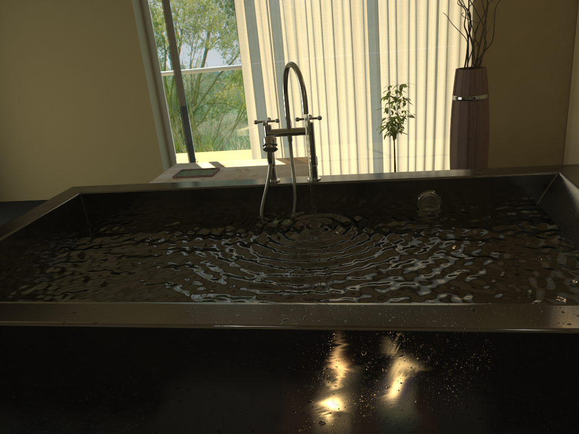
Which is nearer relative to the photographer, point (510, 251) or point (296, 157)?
point (510, 251)

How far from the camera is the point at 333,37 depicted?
12.4 ft

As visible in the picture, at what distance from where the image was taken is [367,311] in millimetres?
1045

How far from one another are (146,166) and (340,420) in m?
3.76

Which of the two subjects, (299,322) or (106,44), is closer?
(299,322)

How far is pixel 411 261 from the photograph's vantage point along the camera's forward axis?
4.87 ft

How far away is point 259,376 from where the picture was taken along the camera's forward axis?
42.4 inches

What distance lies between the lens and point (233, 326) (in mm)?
1041

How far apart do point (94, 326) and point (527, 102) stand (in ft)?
11.9

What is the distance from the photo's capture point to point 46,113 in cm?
445

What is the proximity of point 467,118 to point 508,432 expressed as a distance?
2.42 meters

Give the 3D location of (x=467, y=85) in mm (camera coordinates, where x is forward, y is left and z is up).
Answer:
(3057, -1088, 758)

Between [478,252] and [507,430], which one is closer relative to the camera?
[507,430]

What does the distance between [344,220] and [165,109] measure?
9.94 ft

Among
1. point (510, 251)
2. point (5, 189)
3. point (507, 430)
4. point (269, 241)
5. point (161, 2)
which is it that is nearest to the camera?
point (507, 430)

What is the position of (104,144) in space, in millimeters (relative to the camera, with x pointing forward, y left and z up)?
(4467, 1650, 579)

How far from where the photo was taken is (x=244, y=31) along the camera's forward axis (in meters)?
3.88

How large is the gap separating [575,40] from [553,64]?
7.8 inches

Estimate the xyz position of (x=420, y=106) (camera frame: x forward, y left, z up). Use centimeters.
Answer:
(386, -101, 79)

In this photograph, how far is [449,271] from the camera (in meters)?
1.41

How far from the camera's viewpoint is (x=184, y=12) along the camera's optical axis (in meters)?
4.11

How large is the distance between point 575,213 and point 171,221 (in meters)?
1.43

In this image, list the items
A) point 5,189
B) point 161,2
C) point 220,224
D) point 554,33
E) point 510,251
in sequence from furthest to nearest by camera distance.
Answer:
point 5,189 > point 161,2 > point 554,33 > point 220,224 > point 510,251
